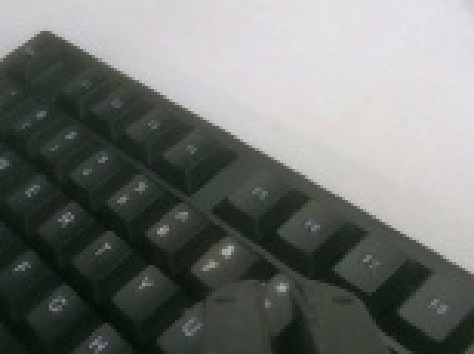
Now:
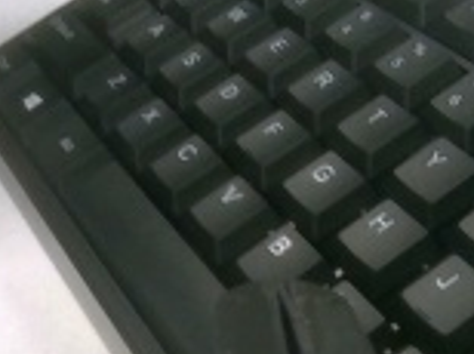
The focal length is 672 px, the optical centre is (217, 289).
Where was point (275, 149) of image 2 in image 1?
[22, 286]
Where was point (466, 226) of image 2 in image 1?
[162, 341]
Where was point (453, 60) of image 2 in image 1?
[171, 193]
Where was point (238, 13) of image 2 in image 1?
[3, 162]
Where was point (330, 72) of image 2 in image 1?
[71, 212]
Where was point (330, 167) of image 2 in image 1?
[63, 299]
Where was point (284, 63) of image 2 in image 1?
[36, 206]
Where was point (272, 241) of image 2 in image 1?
out of view
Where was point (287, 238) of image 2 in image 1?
out of view
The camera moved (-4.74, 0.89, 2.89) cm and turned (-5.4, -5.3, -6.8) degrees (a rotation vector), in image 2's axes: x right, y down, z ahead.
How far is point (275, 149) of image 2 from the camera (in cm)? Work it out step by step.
Same point in image 1: (22, 286)
Lens distortion: small
With the camera's turn undone = (22, 286) rotated by (5.4, 5.3, 6.8) degrees = (92, 204)
Disparity in x = 92 - 275 = -183 px
Pixels from centre = 92 - 217 = -125 px
Depth = (focal length * move right - pixels from centre * move ahead) / disparity = (672 * (-4.74) - (-125) * 2.89) / (-183) = (-3185.28 - (-361.25)) / (-183) = -2824.03 / (-183) = 15.4 cm
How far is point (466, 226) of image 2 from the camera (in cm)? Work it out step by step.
Same point in image 1: (162, 341)
Lens distortion: small
With the camera's turn undone = (162, 341) rotated by (5.4, 5.3, 6.8) degrees = (222, 274)
Disparity in x = 222 - 466 = -244 px
Pixels from centre = 222 - 217 = 5 px
Depth = (focal length * move right - pixels from centre * move ahead) / disparity = (672 * (-4.74) - 5 * 2.89) / (-244) = (-3185.28 - 14.45) / (-244) = -3199.73 / (-244) = 13.1 cm
